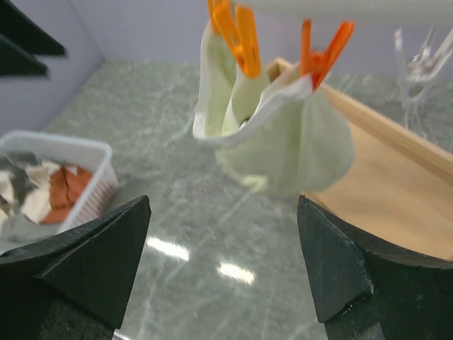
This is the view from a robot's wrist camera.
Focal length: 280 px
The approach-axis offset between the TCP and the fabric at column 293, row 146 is 10.4 cm.
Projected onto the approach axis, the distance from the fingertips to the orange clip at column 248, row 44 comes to 13.8 cm.
